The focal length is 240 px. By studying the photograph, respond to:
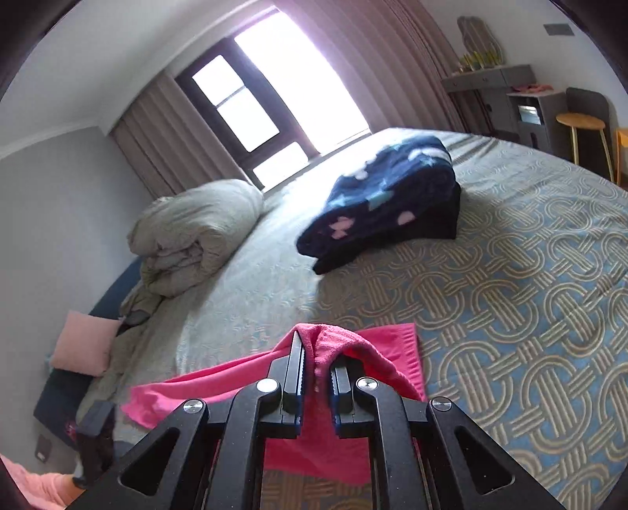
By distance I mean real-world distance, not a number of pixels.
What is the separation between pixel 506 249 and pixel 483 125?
2.611 meters

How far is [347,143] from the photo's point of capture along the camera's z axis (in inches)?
80.09

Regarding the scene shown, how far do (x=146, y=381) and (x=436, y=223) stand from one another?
0.880 meters

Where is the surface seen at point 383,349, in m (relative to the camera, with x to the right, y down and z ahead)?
(0.070, 0.075, 0.233)

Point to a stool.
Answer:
[581, 121]

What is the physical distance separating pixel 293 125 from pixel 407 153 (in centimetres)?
215.6

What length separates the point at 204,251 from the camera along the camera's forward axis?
2.954ft

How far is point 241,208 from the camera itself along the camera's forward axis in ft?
3.460

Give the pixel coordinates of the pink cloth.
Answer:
(334, 345)

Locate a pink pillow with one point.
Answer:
(84, 343)

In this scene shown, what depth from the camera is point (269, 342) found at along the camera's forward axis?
1.294 ft

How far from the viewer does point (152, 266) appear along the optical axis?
1.033 meters

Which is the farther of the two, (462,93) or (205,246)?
(462,93)

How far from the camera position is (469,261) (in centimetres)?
26.7

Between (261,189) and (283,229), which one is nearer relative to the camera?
(283,229)

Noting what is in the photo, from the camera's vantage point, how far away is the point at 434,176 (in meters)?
0.295

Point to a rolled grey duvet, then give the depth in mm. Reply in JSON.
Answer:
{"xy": [192, 235], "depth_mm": 852}

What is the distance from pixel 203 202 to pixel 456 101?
2.507 metres

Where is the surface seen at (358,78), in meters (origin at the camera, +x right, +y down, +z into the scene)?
(0.387, -1.790, 1.624)

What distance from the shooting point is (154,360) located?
66.3 centimetres

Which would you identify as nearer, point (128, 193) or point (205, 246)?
point (205, 246)
